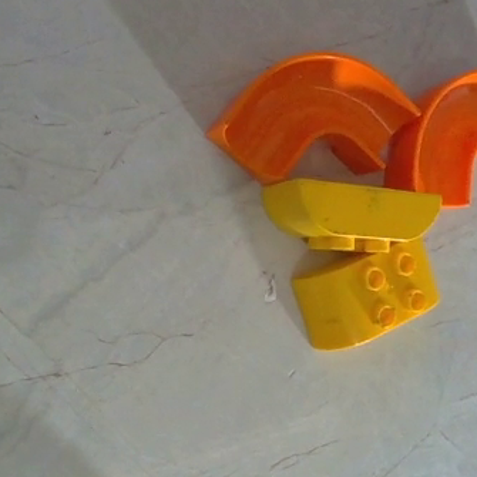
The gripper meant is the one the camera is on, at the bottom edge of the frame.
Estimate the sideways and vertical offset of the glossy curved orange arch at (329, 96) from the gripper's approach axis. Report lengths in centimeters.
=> 4.5 right, 3.5 up
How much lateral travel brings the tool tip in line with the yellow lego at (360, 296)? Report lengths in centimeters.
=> 5.7 right
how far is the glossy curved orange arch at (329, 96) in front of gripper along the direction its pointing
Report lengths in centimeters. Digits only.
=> 15.9
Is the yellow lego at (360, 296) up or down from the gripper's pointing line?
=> down
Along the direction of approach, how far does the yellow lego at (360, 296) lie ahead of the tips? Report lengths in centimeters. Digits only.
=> 12.4
